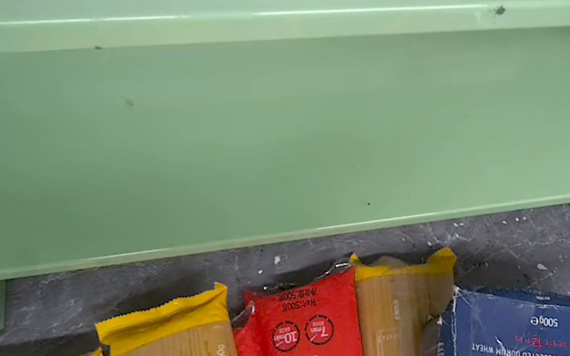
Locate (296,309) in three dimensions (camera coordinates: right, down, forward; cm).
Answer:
(1.0, 9.2, 36.1)

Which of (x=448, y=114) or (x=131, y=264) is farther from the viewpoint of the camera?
(x=131, y=264)

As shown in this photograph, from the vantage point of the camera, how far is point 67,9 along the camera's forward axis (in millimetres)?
152

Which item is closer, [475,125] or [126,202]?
[126,202]

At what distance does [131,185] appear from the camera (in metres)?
0.298

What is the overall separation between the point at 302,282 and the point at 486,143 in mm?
178

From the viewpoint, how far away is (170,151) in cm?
30.9

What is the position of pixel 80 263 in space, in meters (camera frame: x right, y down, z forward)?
(-0.105, 0.044, 0.279)

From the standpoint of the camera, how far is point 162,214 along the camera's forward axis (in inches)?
11.44

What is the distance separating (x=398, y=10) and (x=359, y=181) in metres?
0.152

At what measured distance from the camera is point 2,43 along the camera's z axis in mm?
153

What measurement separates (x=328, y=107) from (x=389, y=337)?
0.526ft

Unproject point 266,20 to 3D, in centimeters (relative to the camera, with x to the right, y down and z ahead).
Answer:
(-0.4, -4.2, 15.6)

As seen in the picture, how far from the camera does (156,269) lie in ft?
1.343

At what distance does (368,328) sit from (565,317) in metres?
0.139

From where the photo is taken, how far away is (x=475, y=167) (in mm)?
307

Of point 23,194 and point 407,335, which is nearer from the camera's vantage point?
point 23,194

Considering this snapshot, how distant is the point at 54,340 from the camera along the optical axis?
0.383 metres

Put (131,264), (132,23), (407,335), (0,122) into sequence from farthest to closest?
1. (131,264)
2. (407,335)
3. (0,122)
4. (132,23)

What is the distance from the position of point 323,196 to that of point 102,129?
131mm

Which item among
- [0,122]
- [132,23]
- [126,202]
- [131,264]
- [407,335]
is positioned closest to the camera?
[132,23]

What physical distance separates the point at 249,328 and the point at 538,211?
0.933ft

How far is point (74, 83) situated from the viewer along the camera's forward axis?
1.085 feet
